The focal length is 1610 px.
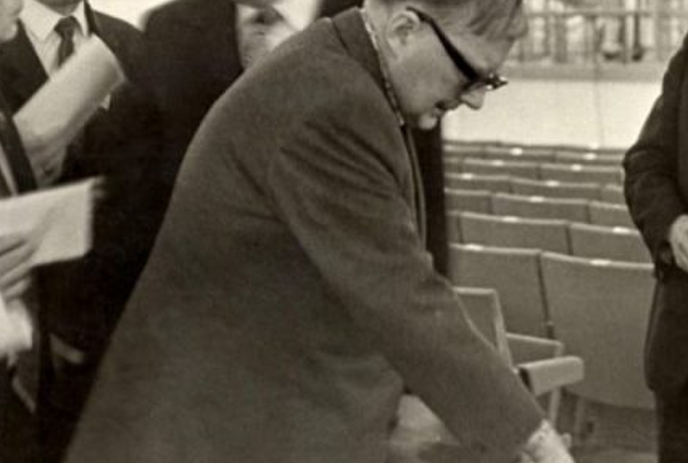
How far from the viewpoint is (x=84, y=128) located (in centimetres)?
242

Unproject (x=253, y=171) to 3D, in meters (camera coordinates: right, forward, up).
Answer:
(-0.11, 1.95, 0.07)

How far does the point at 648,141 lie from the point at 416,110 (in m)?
0.51

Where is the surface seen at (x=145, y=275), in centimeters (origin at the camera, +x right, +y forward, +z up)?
(-28, 232, -6)

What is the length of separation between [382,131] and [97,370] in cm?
75

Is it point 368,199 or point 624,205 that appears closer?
point 368,199

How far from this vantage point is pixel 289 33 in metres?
2.35

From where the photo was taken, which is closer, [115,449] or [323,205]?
[323,205]

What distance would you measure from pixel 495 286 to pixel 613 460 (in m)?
0.51

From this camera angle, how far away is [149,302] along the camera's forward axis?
2323 mm

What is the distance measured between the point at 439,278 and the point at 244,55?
24.2 inches

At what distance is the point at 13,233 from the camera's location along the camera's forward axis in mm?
2394

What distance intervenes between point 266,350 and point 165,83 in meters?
0.48

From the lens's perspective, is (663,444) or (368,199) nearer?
(368,199)

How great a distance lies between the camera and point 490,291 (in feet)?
9.43

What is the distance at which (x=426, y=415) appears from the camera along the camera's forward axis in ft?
7.61

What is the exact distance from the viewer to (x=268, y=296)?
2.10 m

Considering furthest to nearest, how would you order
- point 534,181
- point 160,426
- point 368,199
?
1. point 534,181
2. point 160,426
3. point 368,199

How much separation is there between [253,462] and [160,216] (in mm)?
434

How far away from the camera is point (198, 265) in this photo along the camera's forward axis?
2150mm

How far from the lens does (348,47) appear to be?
1.94 metres

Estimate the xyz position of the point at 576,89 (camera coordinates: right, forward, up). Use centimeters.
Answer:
(36, 248, 22)

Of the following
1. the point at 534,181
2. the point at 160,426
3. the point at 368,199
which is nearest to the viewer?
the point at 368,199
